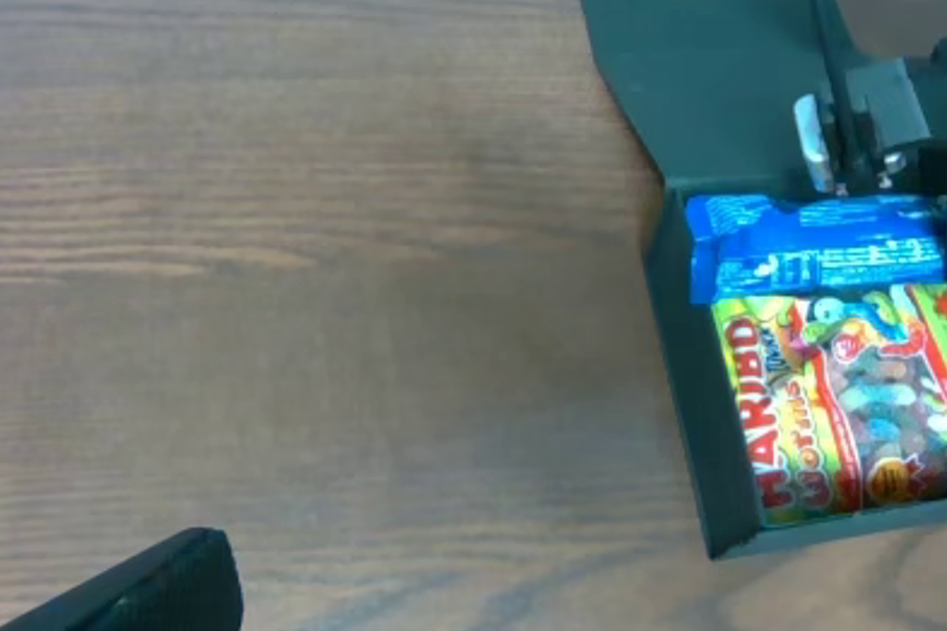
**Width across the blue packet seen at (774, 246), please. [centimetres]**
4.3 centimetres

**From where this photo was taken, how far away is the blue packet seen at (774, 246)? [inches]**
15.2 inches

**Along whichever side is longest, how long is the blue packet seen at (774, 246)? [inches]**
4.6 inches

